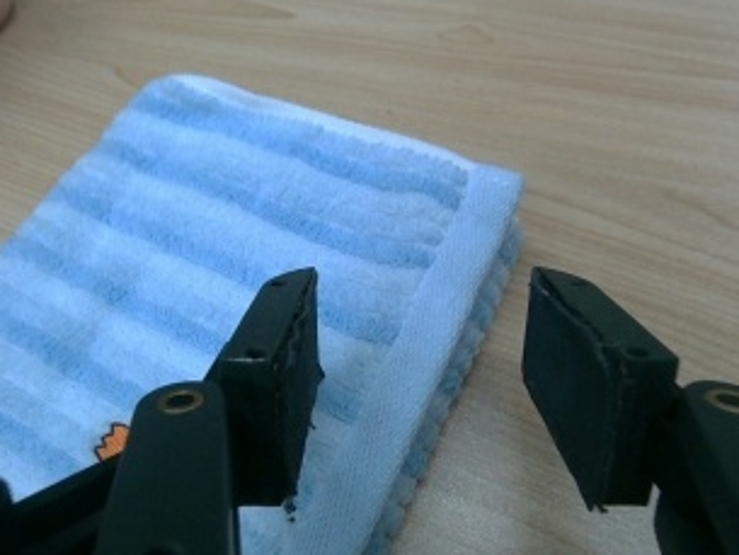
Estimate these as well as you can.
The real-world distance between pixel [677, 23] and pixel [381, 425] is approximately 18.0 centimeters.
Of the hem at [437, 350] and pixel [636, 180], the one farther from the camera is pixel [636, 180].
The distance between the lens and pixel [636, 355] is 6.8 centimeters.
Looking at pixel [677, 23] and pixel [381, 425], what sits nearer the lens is pixel [381, 425].
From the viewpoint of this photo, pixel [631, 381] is 6.6 centimeters away.
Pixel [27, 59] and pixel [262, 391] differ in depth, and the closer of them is pixel [262, 391].
